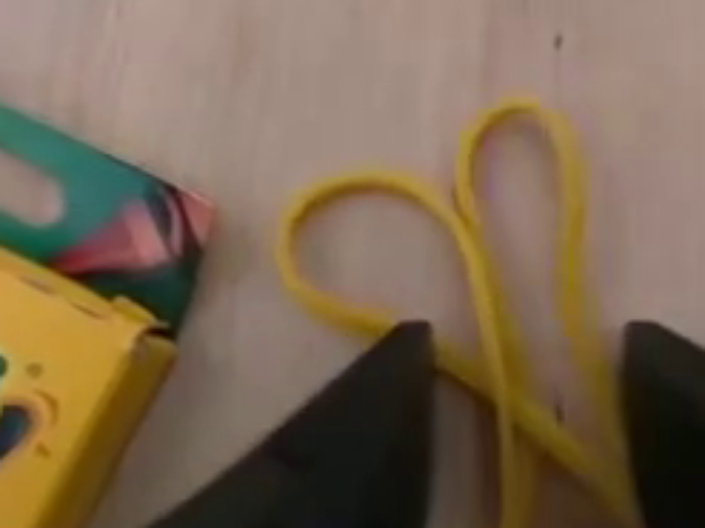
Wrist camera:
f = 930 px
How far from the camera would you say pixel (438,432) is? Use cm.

11cm

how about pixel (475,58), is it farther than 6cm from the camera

Yes

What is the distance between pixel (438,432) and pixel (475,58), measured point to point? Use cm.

4cm

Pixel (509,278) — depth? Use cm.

11cm

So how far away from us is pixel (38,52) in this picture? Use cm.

12cm

